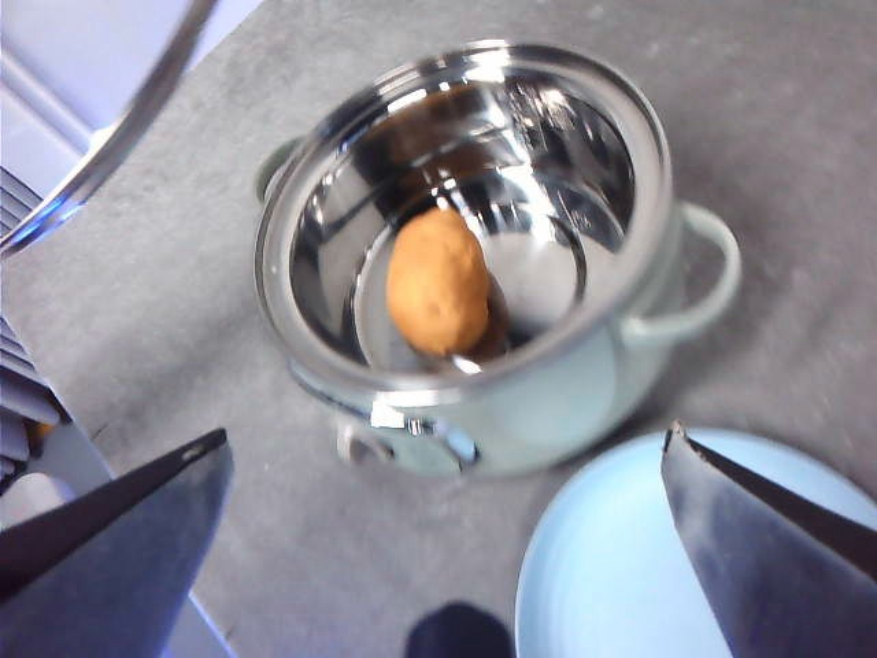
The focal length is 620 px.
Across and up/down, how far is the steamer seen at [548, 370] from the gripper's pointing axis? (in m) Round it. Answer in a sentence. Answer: The sideways and vertical offset from the gripper's axis to the steamer seen at [548, 370] is 0.05m right and 0.05m down.
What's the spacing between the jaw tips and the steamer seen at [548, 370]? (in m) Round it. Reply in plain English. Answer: Straight-line range from the fingertips to the steamer seen at [548, 370]: 0.16m.
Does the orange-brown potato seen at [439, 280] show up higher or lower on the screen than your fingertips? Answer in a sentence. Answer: In the 2D image, the orange-brown potato seen at [439, 280] appears higher than the fingertips.
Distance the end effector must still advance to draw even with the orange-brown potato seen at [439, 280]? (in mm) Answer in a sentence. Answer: Counting only the direction the gripper points, the orange-brown potato seen at [439, 280] is ahead of the jaw tips by 230mm.
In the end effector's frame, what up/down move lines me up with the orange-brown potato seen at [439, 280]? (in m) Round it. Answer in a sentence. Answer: The TCP, moving up or down in the end effector's frame to center on the orange-brown potato seen at [439, 280], needs to go 0.03m down.
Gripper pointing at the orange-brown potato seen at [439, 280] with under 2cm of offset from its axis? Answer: No.
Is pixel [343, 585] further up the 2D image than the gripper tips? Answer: No.
